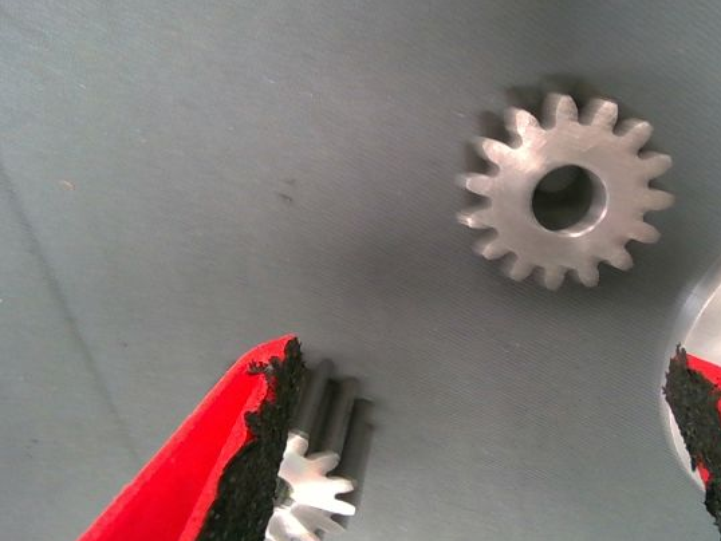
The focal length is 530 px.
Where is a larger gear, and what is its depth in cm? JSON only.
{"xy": [584, 142], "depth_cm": 10.4}
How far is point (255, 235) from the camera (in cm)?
14.0
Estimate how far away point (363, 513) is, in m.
0.189
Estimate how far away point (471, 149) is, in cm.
12.9
